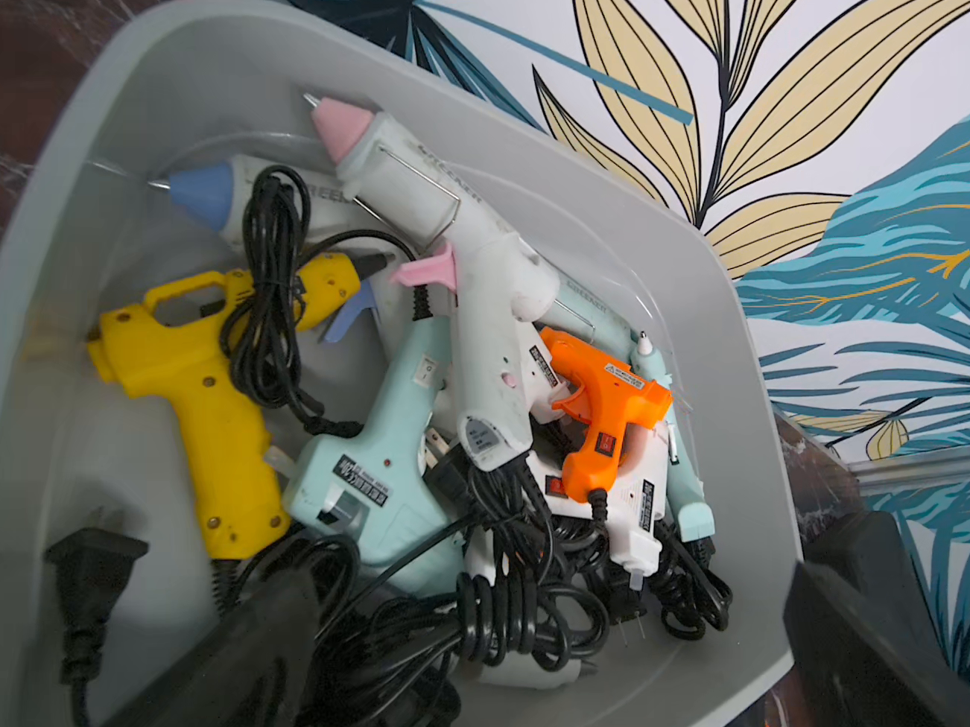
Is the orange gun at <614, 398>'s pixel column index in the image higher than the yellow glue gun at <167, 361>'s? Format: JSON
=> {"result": "yes"}
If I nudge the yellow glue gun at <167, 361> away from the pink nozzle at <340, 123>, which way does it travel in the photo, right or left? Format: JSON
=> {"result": "left"}
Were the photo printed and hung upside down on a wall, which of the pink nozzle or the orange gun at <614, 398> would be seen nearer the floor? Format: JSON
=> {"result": "the pink nozzle"}
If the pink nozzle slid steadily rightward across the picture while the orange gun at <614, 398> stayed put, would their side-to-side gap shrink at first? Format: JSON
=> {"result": "yes"}
